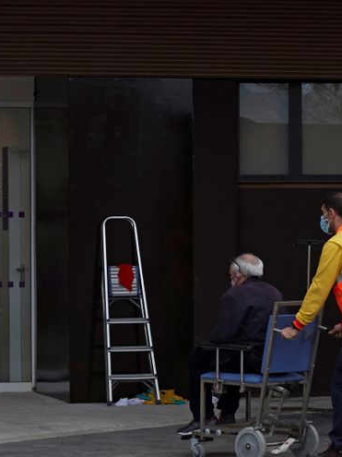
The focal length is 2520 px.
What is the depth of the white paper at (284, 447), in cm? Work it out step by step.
Edges: (271, 454), (294, 438)
Real size ≈ 18.1 cm
Size in the image = sqrt((294 - 271)^2 + (454 - 438)^2) = 28 px
Depth = focal length * real size / size in the image = 2520 * 18.1 / 28 = 1629.0 cm
